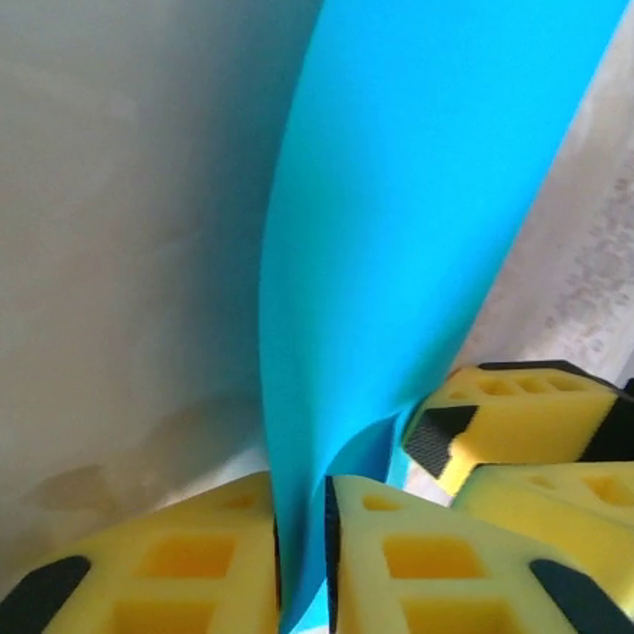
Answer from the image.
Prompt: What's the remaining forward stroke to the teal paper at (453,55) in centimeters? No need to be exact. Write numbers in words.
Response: three centimetres

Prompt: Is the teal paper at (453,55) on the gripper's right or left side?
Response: right

